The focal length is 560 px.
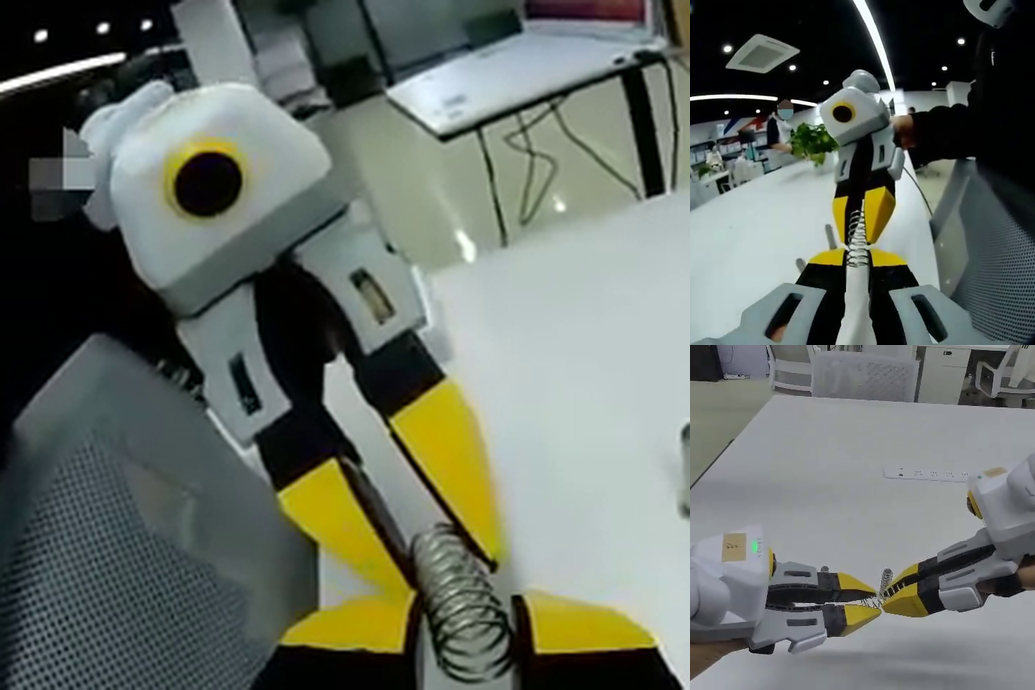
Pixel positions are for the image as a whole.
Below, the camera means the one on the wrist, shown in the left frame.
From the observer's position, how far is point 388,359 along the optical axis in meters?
0.161

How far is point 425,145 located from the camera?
147.60 inches

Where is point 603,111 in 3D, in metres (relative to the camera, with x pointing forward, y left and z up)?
(3.099, -1.614, 1.532)

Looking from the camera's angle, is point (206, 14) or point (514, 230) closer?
point (514, 230)

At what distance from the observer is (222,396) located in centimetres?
18.1

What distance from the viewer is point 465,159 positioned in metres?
3.247

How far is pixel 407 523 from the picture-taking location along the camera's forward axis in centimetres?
31.1

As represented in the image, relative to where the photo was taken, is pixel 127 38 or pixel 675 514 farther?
pixel 127 38

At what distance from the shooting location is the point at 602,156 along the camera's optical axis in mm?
2509

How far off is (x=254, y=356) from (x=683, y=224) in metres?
0.431

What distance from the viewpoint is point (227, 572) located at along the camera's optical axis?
0.286 metres

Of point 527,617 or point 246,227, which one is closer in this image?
point 527,617

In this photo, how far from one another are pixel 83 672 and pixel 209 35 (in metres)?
5.149

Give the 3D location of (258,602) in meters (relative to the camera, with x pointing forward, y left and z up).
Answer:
(0.288, 0.053, -0.142)

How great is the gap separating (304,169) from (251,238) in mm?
29

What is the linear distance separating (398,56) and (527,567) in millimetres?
5342

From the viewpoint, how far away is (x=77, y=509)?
0.809 ft

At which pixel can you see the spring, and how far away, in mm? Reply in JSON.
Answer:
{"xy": [467, 599], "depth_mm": 113}
